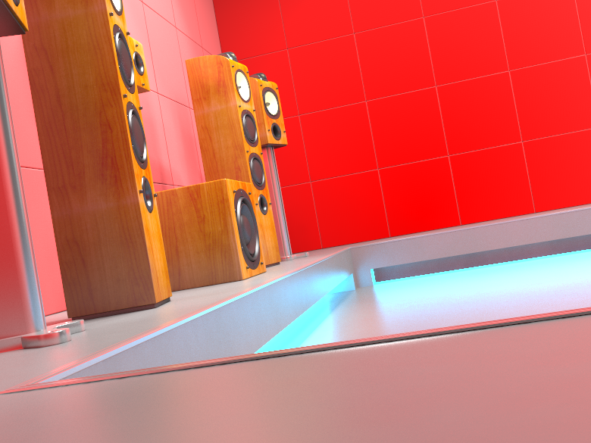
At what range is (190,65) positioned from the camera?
10.5ft

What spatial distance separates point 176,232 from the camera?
2367 millimetres

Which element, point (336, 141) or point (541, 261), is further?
point (336, 141)

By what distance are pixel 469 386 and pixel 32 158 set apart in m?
2.12

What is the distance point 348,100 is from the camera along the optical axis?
16.0 feet

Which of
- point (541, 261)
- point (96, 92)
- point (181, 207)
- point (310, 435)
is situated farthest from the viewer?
point (541, 261)

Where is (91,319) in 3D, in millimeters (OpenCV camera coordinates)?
(-509, 245, 1662)

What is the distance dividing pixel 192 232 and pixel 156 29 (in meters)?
1.81

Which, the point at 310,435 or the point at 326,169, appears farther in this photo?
the point at 326,169

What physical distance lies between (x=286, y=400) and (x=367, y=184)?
443cm

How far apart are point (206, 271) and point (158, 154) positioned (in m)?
1.26

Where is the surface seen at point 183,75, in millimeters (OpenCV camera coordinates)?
(-678, -888, 4064)

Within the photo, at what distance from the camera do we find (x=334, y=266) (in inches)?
130

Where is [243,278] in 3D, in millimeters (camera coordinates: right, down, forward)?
(-181, 198, 2333)

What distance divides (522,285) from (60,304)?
1.86 m

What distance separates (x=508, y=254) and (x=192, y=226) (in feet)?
7.95

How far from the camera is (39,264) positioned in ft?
7.23

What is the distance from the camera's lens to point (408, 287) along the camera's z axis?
11.9ft

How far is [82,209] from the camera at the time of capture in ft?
5.55

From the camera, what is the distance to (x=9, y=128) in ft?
4.22

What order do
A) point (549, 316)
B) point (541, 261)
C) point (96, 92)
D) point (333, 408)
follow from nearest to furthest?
point (333, 408) → point (549, 316) → point (96, 92) → point (541, 261)

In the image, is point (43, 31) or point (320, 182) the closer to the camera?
point (43, 31)

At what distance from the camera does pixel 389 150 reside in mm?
4837
